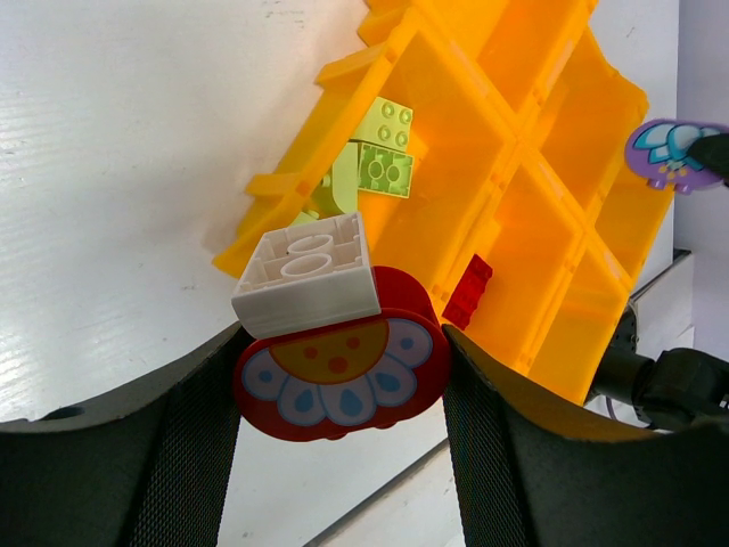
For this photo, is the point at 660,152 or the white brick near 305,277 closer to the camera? white brick near 305,277
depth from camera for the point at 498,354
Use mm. 366
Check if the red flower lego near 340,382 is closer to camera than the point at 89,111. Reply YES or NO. YES.
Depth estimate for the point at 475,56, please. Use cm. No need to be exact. 37
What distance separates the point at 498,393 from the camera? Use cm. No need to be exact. 9
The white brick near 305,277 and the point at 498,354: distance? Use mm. 294
